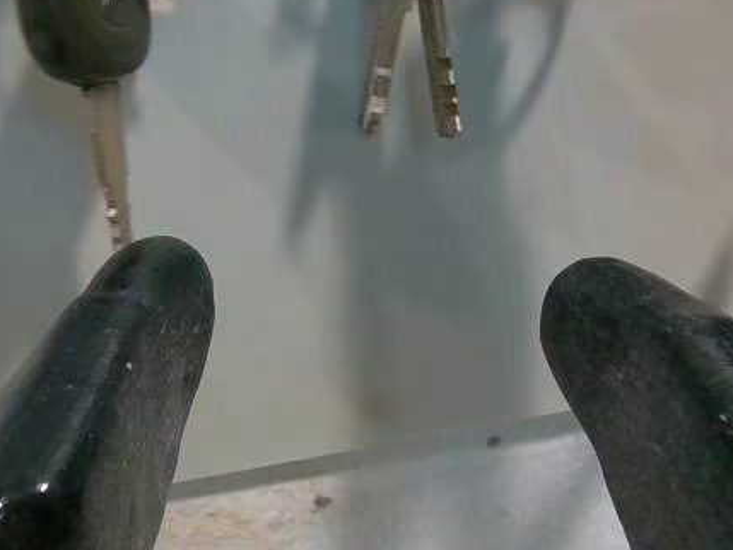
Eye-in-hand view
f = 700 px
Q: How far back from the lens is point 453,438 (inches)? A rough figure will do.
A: 9 in.
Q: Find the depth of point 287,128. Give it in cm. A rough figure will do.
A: 17 cm.
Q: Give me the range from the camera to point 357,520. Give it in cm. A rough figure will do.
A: 23 cm.
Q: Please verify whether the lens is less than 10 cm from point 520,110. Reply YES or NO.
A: NO.
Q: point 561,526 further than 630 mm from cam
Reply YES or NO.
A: NO.
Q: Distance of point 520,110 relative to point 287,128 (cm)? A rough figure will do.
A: 6 cm.
